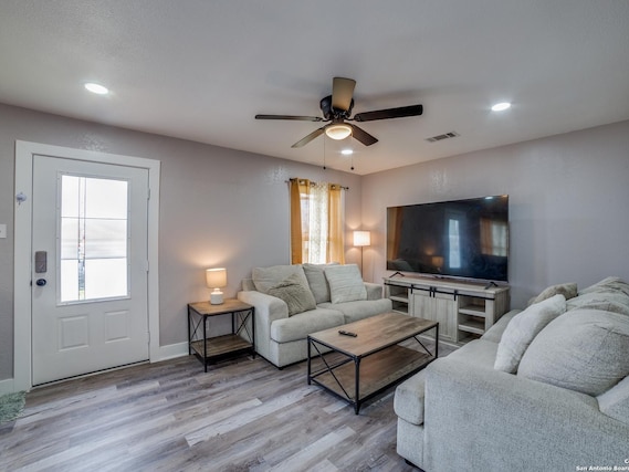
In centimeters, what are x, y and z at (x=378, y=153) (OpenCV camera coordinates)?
(86, -111, 397)

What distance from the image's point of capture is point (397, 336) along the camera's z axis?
2.59m

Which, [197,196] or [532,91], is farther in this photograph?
[197,196]

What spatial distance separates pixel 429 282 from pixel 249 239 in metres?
2.52

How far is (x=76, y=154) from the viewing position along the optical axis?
112 inches

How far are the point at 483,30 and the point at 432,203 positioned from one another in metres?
2.62

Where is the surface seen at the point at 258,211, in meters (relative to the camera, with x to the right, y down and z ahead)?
(-0.77, -0.33, 4.05)

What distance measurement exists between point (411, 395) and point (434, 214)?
2.87m

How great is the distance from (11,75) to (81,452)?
259 cm

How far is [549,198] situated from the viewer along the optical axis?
333cm

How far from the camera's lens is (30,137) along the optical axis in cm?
265

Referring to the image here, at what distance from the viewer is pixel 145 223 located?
3.20 metres

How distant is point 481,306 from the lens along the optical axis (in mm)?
3782

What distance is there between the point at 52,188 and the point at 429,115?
3545mm

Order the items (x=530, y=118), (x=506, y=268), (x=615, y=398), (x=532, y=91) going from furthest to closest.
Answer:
(x=506, y=268), (x=530, y=118), (x=532, y=91), (x=615, y=398)

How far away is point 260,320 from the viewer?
329cm

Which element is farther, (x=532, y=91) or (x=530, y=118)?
(x=530, y=118)

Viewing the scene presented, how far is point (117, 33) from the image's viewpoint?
1686mm

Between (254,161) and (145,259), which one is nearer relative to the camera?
(145,259)

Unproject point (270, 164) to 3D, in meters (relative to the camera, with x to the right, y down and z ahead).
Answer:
(-0.62, -1.01, 4.15)

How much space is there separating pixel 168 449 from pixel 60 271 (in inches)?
77.9

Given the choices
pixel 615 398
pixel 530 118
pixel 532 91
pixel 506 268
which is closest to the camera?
pixel 615 398

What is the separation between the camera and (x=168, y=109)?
8.75 feet
